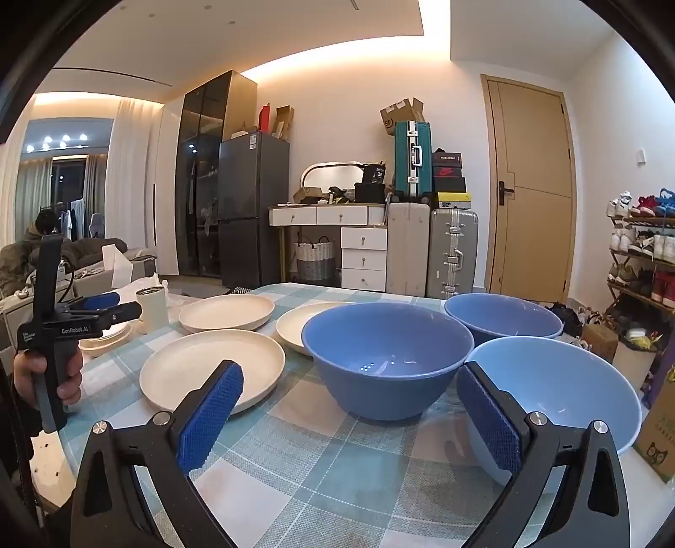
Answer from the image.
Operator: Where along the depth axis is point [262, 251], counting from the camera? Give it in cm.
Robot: 239 cm from the camera.
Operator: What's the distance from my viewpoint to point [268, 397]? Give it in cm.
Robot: Around 30 cm.
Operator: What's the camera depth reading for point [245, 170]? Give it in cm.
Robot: Roughly 216 cm.
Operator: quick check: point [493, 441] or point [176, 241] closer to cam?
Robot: Pretty sure it's point [493, 441].
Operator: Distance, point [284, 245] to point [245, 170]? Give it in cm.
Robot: Roughly 87 cm.
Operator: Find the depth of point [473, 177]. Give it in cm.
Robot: The camera is 216 cm from point [473, 177].
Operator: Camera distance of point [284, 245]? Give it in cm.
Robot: 254 cm from the camera.
